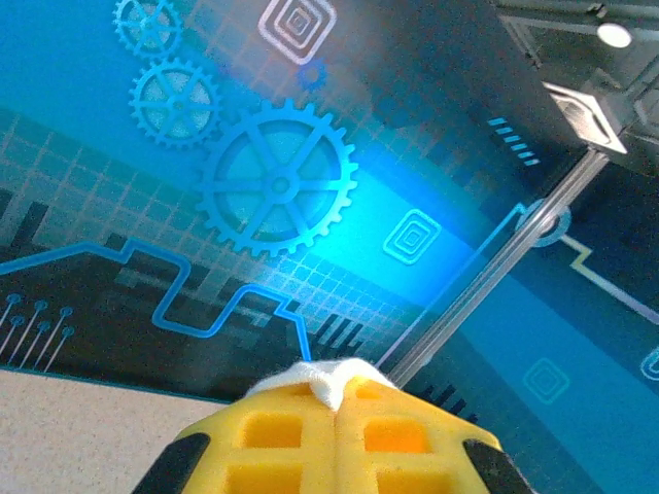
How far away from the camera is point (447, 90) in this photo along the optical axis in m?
0.708

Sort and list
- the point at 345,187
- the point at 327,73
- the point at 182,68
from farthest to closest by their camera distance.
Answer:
the point at 345,187, the point at 327,73, the point at 182,68

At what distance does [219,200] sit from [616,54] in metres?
3.589

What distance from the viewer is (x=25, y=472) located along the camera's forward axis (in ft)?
1.799

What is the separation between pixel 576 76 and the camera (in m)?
3.205

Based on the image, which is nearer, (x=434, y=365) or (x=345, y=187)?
(x=345, y=187)

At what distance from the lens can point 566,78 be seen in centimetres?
326.5

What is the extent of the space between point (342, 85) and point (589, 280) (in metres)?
0.662

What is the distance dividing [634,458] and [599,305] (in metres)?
0.280

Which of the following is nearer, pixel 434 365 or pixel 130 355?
pixel 130 355

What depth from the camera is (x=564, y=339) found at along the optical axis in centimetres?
84.4

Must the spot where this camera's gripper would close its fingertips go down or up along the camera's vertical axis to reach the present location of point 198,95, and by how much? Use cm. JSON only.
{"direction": "up", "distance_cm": 24.8}

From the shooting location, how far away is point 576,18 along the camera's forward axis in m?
2.960

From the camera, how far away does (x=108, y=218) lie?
23.78 inches

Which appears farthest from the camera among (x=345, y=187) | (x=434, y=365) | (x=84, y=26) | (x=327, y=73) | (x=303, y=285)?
(x=434, y=365)

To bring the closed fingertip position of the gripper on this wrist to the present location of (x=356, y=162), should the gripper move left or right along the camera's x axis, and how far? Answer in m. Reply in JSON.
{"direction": "right", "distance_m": 0.048}

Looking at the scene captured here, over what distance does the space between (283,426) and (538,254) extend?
1008 mm

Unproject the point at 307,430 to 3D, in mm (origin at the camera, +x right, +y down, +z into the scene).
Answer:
(-4, 31, 67)

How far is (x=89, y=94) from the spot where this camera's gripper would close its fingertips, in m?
0.571

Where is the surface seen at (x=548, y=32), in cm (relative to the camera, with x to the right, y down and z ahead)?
(178.5, -174.7, 323.3)

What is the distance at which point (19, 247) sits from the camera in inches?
22.68

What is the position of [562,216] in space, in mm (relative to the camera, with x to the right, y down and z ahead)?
(547, -70, 932)

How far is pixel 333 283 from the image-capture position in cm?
85.4

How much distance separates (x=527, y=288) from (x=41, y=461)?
0.976 metres

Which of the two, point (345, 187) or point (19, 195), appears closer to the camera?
point (19, 195)

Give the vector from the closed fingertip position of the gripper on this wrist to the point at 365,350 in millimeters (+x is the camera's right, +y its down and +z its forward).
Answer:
(89, 229, 921)

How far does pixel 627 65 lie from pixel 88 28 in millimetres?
3786
